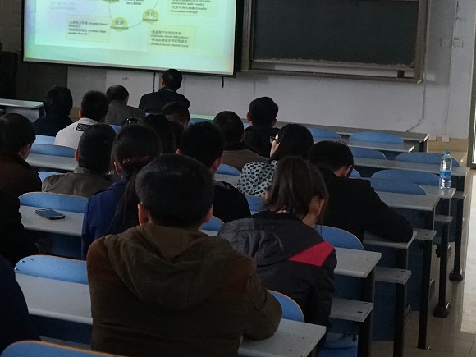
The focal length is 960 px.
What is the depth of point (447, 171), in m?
5.98
